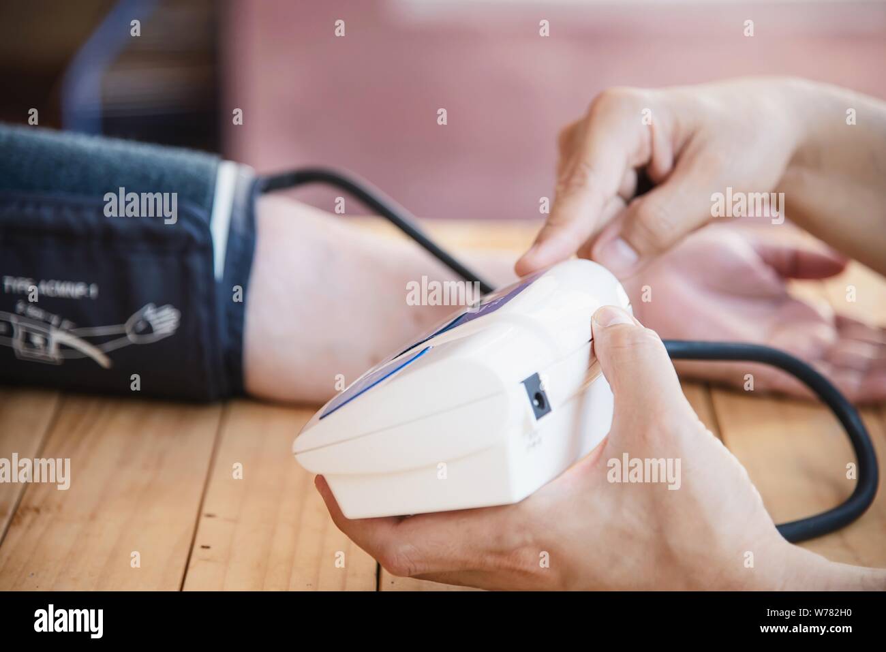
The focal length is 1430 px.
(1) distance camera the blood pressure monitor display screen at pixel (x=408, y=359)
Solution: 47.8 centimetres.
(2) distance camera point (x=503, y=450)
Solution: 45.1 centimetres.
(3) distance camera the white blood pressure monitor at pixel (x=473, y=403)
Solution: 44.8 centimetres.
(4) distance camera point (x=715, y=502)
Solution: 46.7 centimetres.
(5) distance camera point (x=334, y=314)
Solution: 62.4 centimetres.
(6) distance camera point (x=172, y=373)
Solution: 60.1 centimetres.
